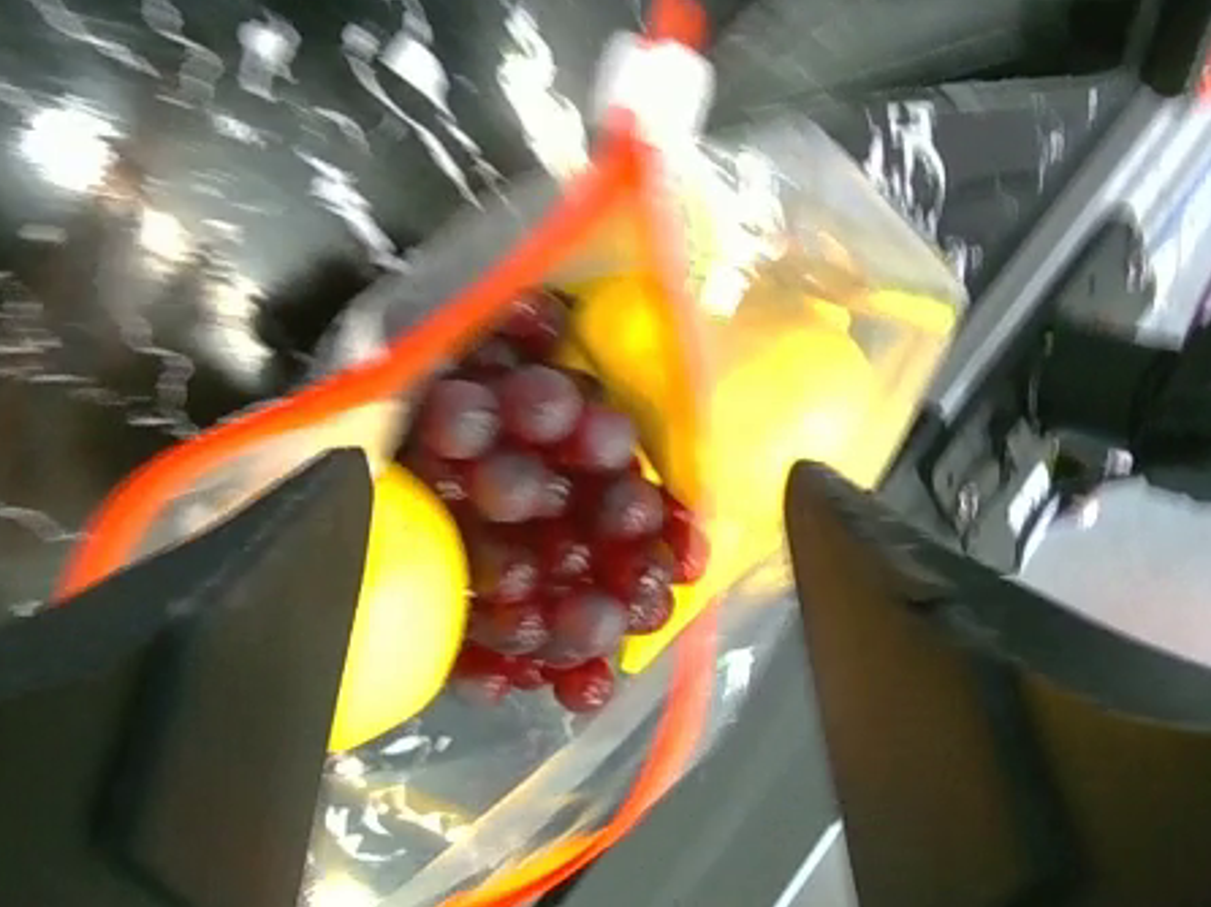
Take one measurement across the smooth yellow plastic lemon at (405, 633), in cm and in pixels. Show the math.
Physical span ~ 6.4 cm
Edges: (389, 728), (431, 495)
Apparent span = sqrt((431 - 389)**2 + (728 - 495)**2) = 237 px
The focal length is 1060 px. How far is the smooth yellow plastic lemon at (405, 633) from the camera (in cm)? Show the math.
Depth = focal length * physical span / apparent span = 1060 * 6.4 / 237 = 28.6 cm
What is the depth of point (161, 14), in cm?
29.3
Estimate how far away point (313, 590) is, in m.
0.11
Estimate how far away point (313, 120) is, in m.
0.32
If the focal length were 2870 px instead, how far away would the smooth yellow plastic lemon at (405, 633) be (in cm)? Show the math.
Depth = focal length * physical span / apparent span = 2870 * 6.4 / 237 = 77.5 cm
